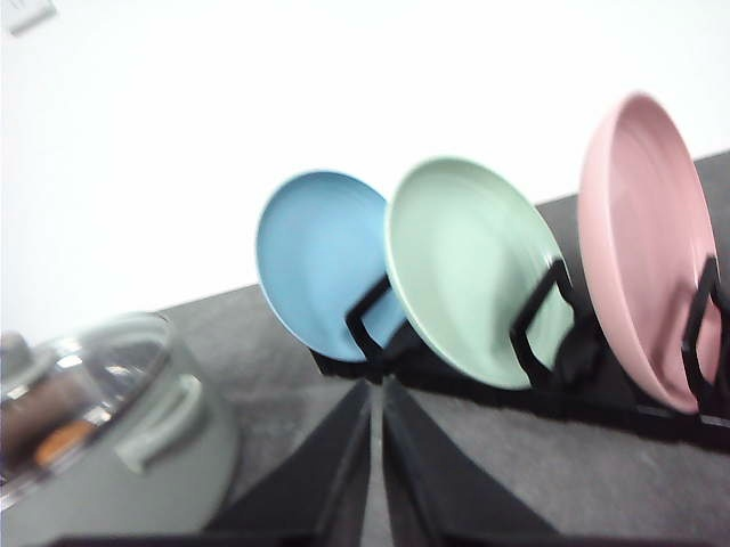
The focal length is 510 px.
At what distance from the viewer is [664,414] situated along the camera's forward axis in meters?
0.33

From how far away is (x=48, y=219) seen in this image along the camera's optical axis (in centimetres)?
89.2

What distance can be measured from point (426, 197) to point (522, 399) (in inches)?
7.10

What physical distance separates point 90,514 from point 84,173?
2.180ft

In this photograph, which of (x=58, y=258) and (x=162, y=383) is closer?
(x=162, y=383)

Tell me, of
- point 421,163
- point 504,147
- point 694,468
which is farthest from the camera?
point 504,147

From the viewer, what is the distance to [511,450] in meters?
0.38

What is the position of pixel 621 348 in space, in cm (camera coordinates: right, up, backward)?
(13.6, -4.2, -28.7)

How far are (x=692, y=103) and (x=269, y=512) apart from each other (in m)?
0.74

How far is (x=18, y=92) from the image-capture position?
30.92 inches

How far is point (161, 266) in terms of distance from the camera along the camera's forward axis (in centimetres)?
90.4

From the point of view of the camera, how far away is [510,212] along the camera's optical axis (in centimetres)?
48.2

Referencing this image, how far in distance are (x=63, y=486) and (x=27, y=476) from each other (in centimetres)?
2.1

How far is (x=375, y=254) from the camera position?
22.62 inches

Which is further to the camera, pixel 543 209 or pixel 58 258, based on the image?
pixel 58 258

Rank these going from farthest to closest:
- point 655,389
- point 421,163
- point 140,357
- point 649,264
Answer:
point 140,357
point 421,163
point 649,264
point 655,389

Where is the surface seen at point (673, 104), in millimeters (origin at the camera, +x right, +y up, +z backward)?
(372, 209, -646)

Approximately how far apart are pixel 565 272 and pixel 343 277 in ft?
0.73

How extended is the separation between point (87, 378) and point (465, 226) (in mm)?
386

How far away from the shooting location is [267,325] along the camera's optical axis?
2.338ft

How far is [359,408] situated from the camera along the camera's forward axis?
0.11m

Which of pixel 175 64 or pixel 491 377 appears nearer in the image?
pixel 491 377

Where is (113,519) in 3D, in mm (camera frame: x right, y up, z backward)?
(-171, -162, -339)
